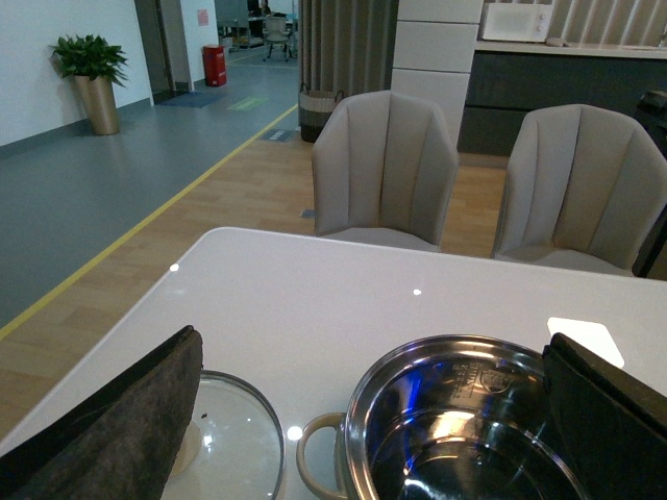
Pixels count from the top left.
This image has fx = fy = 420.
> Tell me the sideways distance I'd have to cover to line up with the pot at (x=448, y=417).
Right: 105 millimetres
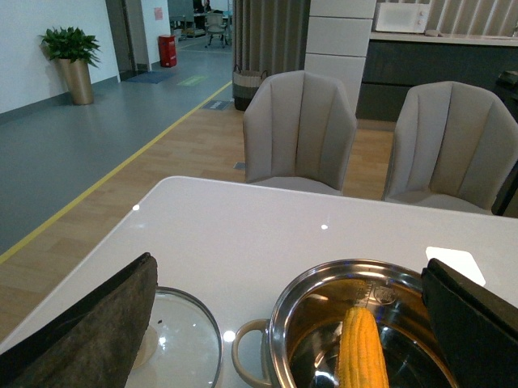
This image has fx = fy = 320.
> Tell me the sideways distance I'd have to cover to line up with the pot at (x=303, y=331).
Right: 45 millimetres
